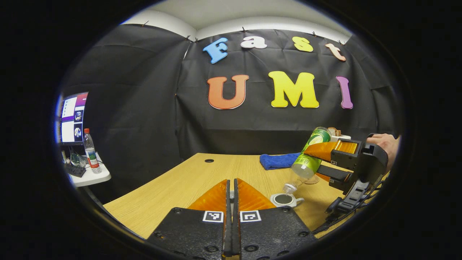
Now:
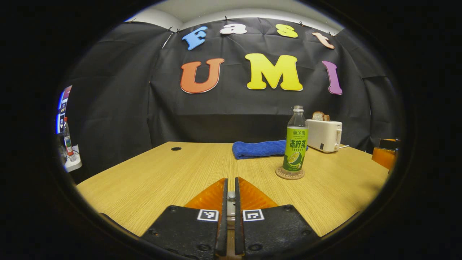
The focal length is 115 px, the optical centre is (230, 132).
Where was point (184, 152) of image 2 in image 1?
[218, 164]
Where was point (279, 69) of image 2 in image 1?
[298, 87]
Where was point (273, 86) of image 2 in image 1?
[294, 104]
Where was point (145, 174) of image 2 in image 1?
[192, 186]
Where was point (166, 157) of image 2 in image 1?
[203, 169]
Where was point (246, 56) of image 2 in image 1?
[269, 74]
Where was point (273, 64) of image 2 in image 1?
[294, 82]
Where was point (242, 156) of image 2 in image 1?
[271, 168]
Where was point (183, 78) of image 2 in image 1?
[210, 93]
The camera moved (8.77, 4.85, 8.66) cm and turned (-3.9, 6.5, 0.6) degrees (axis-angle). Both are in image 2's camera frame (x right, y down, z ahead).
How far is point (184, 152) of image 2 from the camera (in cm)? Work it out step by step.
In image 1: (218, 164)
Lens distortion: too large to triangulate
Depth ≈ 50.3 cm
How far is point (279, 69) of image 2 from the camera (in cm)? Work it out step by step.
In image 1: (298, 87)
Lens distortion: too large to triangulate
Depth ≈ 56.6 cm
